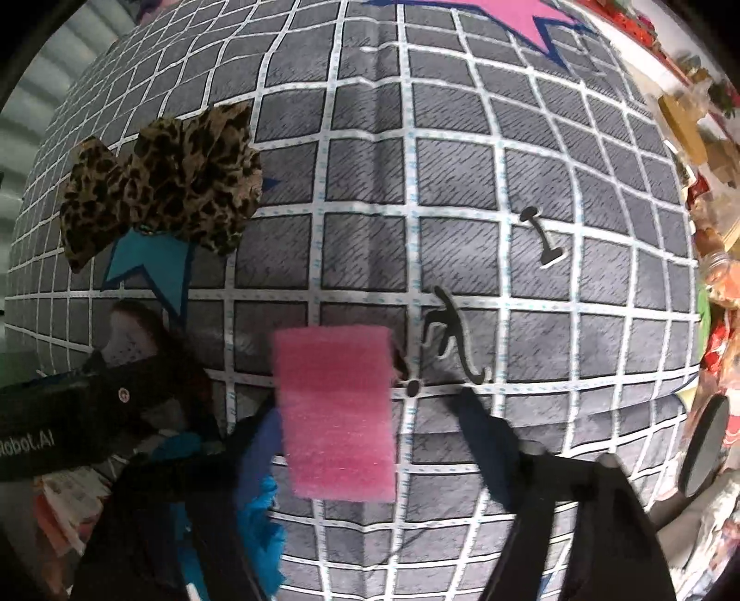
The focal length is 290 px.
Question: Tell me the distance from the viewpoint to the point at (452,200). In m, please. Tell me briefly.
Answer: 0.124 m from the camera.

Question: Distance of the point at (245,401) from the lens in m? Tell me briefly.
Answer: Depth: 0.132 m.

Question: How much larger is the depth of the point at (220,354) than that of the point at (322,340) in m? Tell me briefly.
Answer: It's 0.021 m farther away.

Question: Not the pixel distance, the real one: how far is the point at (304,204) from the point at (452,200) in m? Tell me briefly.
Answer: approx 0.070 m

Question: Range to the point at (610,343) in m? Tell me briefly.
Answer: About 0.120 m.

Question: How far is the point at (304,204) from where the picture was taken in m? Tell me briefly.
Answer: Somewhere near 0.128 m.

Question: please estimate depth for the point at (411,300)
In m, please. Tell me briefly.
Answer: 0.127 m.

